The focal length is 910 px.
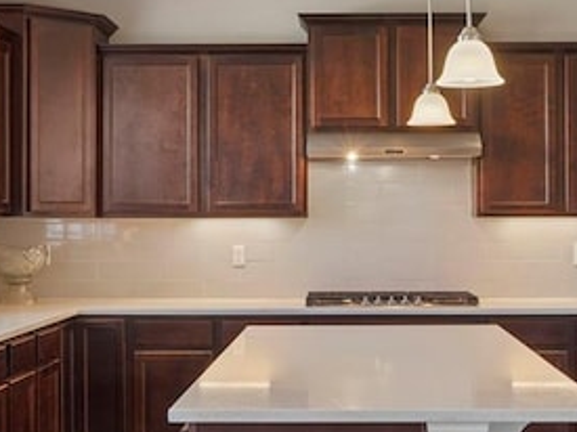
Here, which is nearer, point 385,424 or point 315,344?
point 385,424

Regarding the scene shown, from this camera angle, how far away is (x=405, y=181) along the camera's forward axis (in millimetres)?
5232

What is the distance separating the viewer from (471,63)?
2784 millimetres

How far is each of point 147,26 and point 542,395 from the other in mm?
3729

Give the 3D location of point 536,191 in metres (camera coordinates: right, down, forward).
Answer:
(1.36, -0.13, 4.90)

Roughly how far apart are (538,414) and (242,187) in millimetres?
3058

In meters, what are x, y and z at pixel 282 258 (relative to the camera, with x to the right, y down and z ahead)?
(-0.03, 0.25, 5.28)

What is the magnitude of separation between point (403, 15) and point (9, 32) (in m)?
2.05

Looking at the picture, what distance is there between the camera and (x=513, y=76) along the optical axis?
488 centimetres

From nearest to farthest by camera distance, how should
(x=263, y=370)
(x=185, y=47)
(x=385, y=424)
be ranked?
(x=385, y=424), (x=263, y=370), (x=185, y=47)

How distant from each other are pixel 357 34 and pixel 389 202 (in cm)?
100

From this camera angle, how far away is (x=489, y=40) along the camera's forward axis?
5151mm

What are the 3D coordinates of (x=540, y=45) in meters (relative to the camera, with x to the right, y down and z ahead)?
(1.36, -0.93, 4.83)

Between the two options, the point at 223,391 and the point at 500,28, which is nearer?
the point at 223,391

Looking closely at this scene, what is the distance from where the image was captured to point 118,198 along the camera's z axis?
502cm

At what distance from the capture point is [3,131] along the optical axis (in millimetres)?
4683

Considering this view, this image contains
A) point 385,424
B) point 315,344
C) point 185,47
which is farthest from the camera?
point 185,47

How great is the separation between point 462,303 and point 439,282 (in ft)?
1.32

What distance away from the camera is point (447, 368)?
274 cm

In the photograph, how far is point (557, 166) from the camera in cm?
487

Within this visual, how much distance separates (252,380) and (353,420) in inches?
18.2

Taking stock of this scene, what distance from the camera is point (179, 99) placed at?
499 cm
